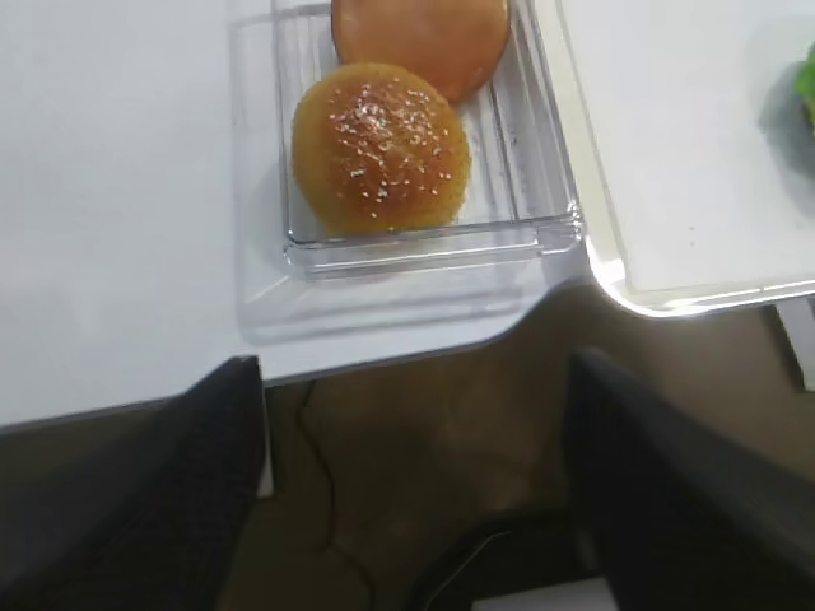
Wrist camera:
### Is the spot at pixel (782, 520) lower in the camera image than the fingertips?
yes

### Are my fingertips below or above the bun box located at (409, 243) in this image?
below

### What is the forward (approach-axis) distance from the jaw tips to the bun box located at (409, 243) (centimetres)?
16.4 cm

